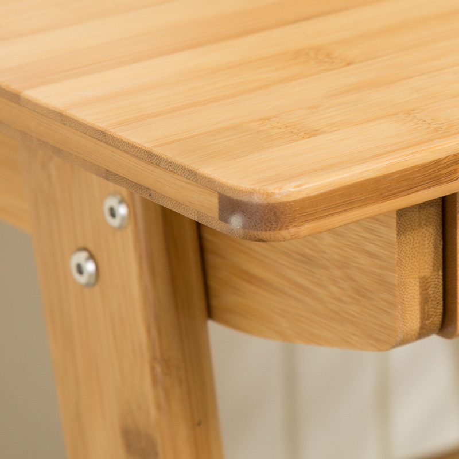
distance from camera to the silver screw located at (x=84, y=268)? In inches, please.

Around 15.5 in.

